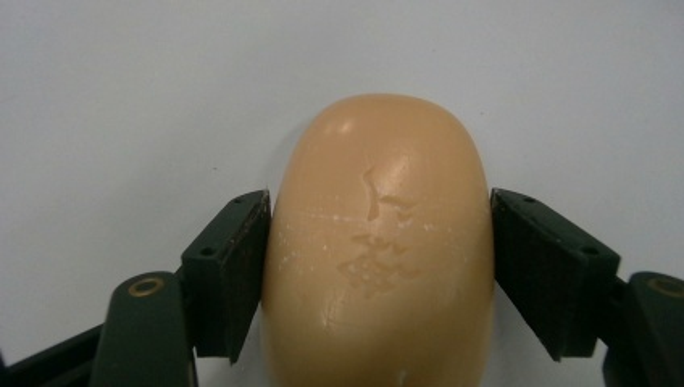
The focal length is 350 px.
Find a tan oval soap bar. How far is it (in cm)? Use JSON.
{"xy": [378, 276], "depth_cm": 7.1}
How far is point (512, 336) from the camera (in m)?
0.098
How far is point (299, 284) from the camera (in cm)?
7.3
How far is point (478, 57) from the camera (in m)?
0.132
